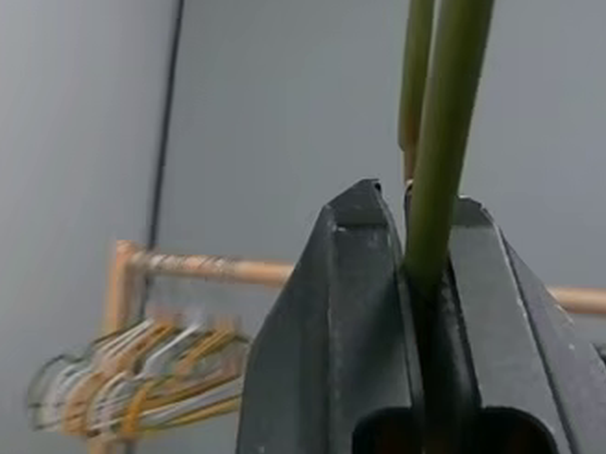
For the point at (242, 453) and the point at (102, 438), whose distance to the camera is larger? The point at (102, 438)
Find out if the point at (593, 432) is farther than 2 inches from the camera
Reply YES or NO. YES
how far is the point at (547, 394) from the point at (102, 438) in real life 29.1 inches
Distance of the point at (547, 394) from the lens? 2.5 inches
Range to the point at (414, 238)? 2.9 inches
